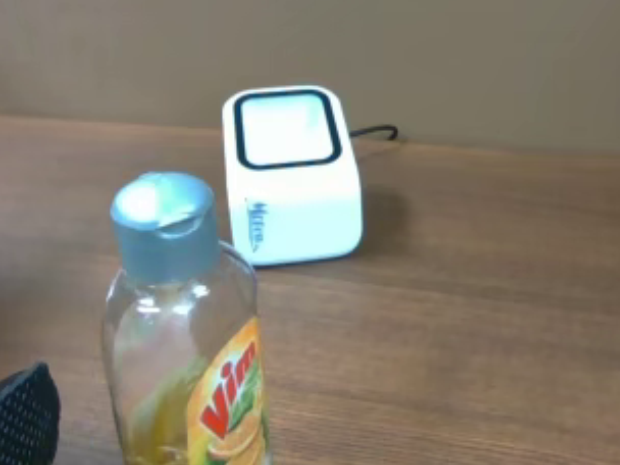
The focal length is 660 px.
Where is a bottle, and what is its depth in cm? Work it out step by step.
Position in the image: (182, 339)
Endpoints: (104, 364), (260, 346)
Size in pixels = √((260 - 104)² + (364 - 346)²) = 157 px
Real size ≈ 5.1 cm
Distance from the camera = focal length · real size / size in pixels = 660 · 5.1 / 157 = 21.4 cm
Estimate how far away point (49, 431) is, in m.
0.09
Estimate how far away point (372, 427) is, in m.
0.33
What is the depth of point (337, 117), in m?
0.49
